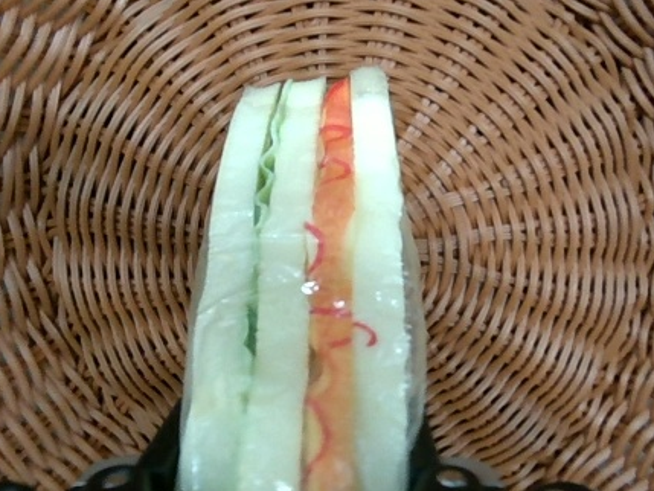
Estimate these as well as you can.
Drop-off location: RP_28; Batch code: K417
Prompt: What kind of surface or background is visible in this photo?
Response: The background is a brown woven wicker surface, resembling the inside of a basket.

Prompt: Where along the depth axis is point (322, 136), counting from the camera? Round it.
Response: About 7 inches from the camera.

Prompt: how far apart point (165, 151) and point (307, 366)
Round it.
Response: Approximately 4 inches.

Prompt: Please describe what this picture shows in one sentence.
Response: The picture shows a sandwich in clear plastic wrapping, with pale bread and green and orange-red fillings, in front of brown woven wicker, with dark gripper parts at the bottom edge.

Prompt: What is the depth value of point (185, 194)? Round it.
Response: I'd estimate 8 inches.

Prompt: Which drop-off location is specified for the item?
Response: The specified drop-off location is RP_28.

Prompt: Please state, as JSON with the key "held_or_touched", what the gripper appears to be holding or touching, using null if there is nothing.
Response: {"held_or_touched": "wrapped sandwich"}

